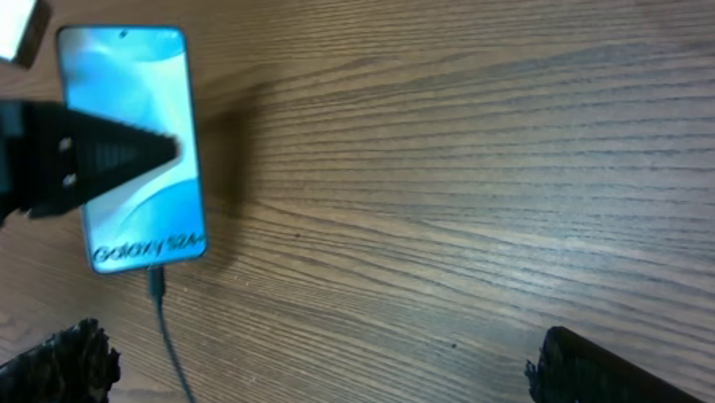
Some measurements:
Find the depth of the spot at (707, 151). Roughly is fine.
239 millimetres.
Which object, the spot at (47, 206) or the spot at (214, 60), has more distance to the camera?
The spot at (214, 60).
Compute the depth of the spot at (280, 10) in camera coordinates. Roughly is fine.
379 millimetres.
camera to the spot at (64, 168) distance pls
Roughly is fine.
243 millimetres.
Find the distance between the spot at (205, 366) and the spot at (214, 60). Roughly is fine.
272 millimetres.
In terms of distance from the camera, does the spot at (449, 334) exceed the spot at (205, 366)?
No.
